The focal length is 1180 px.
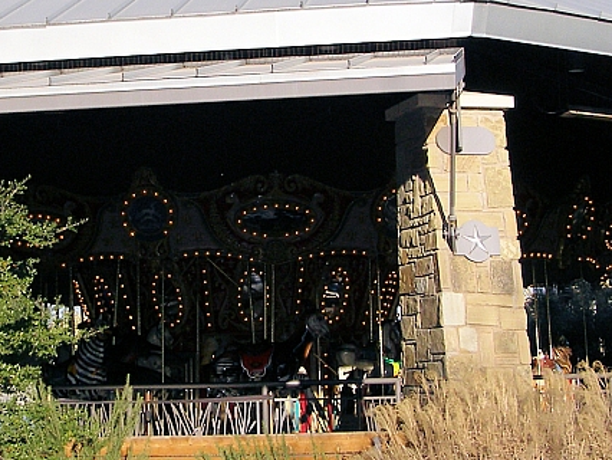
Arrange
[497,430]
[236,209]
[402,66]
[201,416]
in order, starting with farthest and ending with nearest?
[236,209] → [201,416] → [402,66] → [497,430]

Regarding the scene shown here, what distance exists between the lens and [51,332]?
10.4 m

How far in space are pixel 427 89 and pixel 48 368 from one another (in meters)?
10.1

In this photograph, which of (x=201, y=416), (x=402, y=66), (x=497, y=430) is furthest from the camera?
(x=201, y=416)

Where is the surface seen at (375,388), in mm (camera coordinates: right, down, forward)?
(991, 2290, 17206)

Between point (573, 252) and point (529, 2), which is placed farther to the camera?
point (573, 252)

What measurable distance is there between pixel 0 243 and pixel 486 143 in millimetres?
4813

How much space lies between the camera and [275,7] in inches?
456

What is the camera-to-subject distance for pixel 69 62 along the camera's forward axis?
12.4m

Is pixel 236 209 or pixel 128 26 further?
pixel 236 209

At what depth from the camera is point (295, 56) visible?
11945 mm

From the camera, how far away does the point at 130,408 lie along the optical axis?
10.2 meters

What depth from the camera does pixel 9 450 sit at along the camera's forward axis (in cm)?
983

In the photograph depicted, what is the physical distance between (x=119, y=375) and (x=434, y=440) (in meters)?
10.1

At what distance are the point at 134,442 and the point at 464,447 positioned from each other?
3.04 metres

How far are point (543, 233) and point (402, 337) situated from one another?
6898 millimetres

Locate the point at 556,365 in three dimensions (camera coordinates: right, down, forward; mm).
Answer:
(3562, 1936, 17251)

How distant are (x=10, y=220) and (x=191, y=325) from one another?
807 centimetres

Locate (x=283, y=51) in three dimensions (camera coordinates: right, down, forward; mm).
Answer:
(-235, -1848, 12128)

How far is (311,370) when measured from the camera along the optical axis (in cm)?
1750

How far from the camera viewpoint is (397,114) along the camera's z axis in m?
12.3

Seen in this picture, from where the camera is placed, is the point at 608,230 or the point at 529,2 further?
the point at 608,230

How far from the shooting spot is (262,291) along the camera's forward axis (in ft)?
59.8
